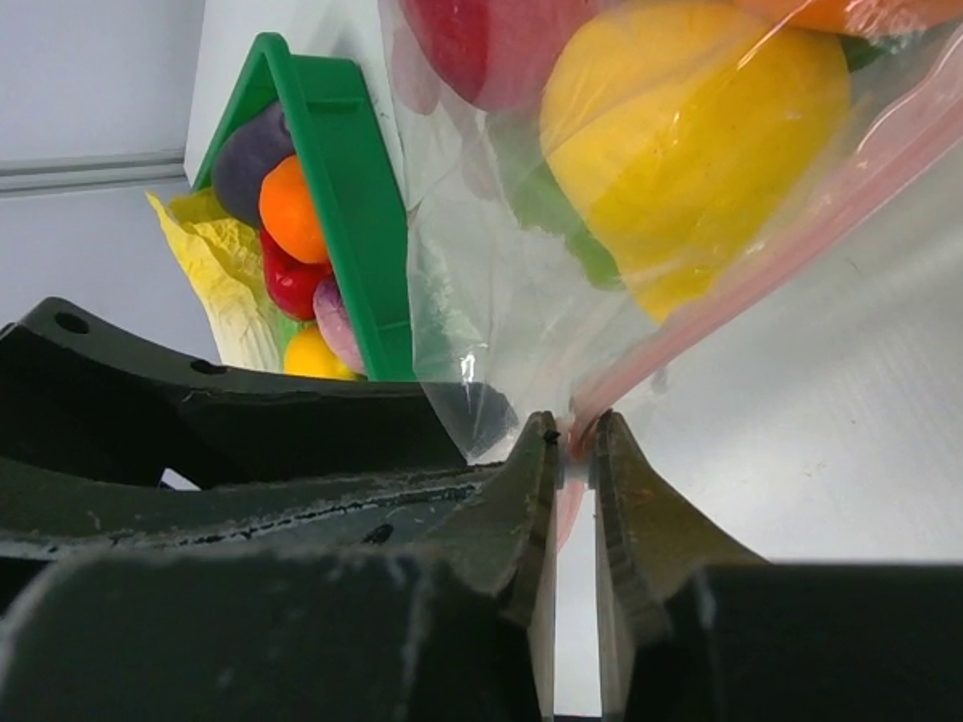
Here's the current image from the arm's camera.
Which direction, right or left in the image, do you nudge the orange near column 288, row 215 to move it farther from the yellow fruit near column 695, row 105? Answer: Left
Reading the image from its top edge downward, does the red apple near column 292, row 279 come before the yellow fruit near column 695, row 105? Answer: No
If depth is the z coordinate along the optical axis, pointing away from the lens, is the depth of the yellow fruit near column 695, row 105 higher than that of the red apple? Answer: No
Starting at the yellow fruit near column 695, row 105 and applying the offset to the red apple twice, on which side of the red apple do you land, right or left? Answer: Left
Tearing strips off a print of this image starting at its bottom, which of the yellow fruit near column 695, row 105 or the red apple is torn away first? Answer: The red apple
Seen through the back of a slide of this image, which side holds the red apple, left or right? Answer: Right
